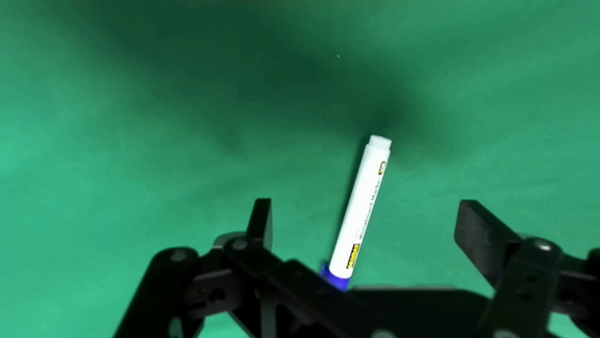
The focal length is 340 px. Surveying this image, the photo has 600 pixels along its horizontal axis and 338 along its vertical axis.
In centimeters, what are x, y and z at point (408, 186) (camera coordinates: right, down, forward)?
(7.1, 1.0, 22.8)

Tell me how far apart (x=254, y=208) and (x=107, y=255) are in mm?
159

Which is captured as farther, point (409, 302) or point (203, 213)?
point (203, 213)

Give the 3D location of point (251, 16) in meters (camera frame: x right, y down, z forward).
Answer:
(-0.029, -0.089, 0.197)

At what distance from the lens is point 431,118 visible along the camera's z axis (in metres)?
0.21

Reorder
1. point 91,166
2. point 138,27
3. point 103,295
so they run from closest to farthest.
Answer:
point 138,27, point 91,166, point 103,295

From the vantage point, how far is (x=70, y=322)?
256mm

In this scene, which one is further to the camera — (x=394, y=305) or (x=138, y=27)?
(x=138, y=27)

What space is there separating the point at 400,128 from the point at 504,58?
0.07m

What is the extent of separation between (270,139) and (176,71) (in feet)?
0.23

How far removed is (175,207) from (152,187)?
0.02 m

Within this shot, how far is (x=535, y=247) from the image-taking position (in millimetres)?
114

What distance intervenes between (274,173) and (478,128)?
0.13m

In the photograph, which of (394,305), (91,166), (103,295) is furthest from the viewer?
(103,295)

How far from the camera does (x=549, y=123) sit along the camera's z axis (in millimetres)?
217

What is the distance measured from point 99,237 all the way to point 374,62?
216mm

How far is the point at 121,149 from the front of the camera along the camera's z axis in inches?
8.62

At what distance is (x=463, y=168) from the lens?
0.23 meters

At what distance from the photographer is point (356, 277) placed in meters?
0.25

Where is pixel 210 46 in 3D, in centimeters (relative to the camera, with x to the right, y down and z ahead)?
(-5.4, -7.3, 20.2)

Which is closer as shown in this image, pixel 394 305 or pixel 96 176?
pixel 394 305

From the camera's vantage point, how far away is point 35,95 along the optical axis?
0.21 meters

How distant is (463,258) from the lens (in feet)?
0.80
